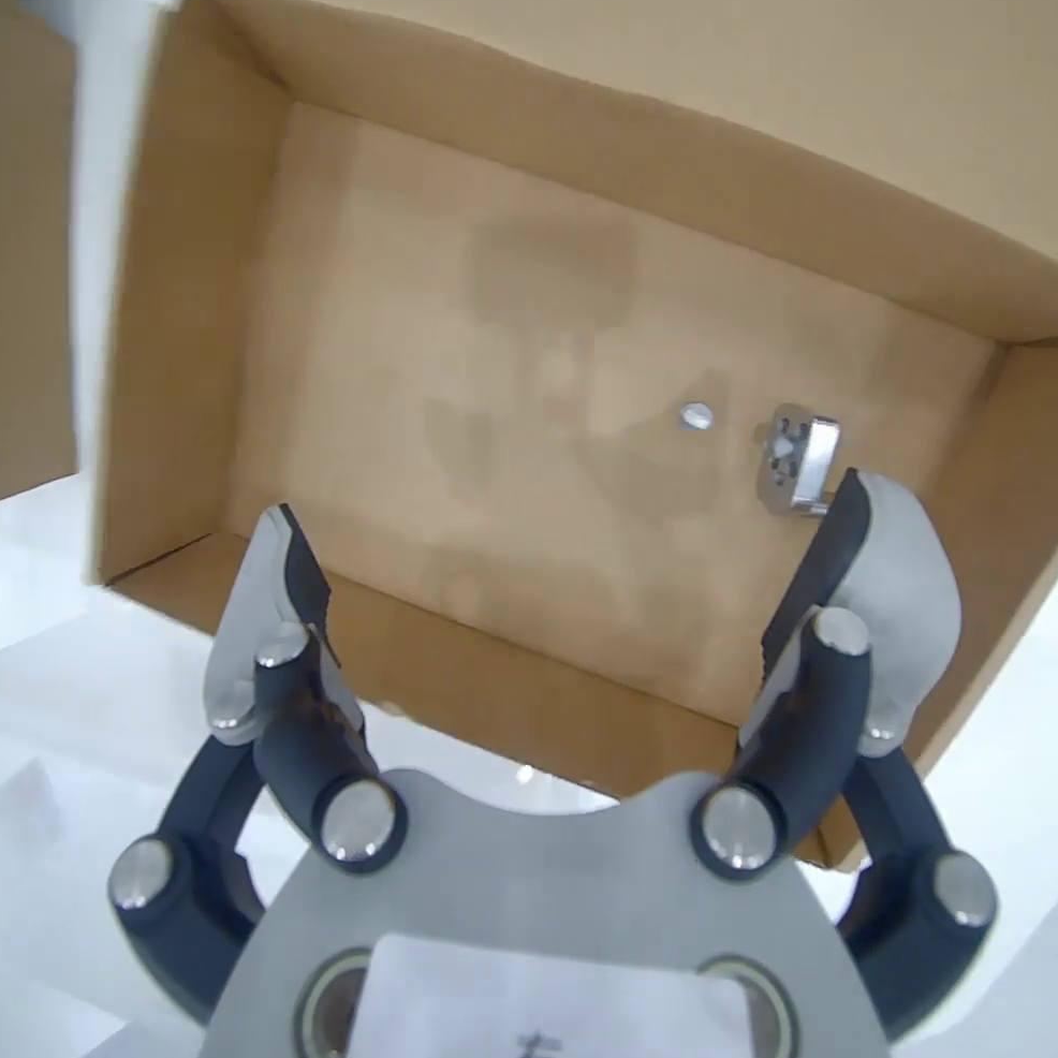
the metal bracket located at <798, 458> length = 4.1 cm
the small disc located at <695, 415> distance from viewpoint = 21.4 cm
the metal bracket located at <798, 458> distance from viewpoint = 19.7 cm
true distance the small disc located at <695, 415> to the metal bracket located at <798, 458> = 4.2 cm
